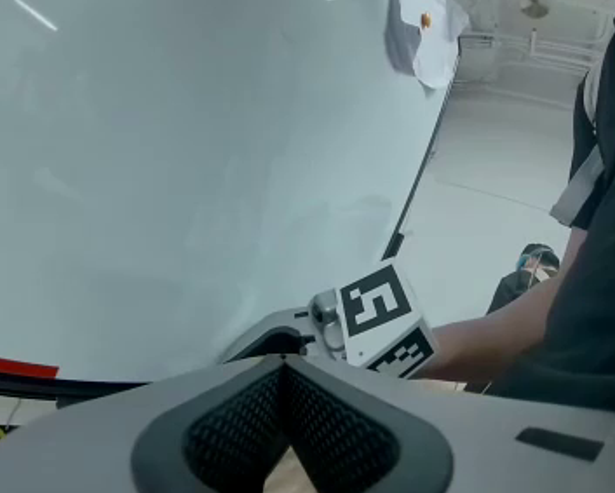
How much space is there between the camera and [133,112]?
120 millimetres

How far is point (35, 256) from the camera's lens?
0.103 meters

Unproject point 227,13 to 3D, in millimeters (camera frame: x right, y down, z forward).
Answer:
(-52, -159, 135)

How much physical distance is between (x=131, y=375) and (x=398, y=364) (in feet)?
0.700

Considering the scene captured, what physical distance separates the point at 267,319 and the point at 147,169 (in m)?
0.199

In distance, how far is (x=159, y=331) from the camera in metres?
0.189

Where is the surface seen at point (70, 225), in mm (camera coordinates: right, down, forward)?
(-133, -9, 115)

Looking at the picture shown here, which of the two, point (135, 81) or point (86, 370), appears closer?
point (135, 81)

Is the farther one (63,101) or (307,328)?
(307,328)

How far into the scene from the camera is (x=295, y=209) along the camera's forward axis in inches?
10.64

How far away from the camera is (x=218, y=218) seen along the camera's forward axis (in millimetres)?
199

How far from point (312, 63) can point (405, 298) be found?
223 mm

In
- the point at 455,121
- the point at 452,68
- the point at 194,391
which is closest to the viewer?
the point at 194,391

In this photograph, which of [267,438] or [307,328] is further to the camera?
[307,328]

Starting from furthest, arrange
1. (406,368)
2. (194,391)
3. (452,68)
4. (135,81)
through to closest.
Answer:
(452,68) → (406,368) → (135,81) → (194,391)

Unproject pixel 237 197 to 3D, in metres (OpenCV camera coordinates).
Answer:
(-0.057, -0.040, 0.207)

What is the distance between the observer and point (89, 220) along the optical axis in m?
0.123

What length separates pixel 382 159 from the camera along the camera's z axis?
392 millimetres

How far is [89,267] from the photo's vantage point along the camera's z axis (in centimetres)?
13.1

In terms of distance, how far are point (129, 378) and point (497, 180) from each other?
2336mm

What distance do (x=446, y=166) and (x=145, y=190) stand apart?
2.316 meters

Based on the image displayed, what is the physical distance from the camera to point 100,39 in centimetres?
8.8

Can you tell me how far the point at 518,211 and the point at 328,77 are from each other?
2062 mm
